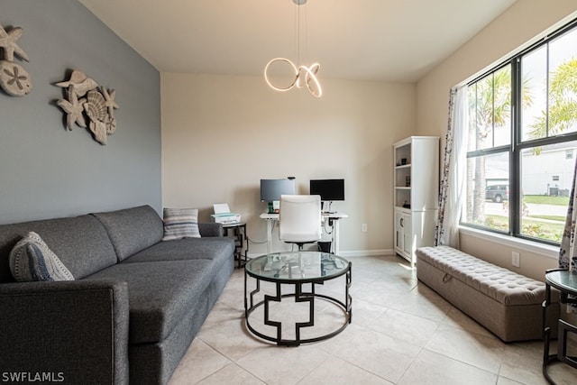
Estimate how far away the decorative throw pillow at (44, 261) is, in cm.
128.4
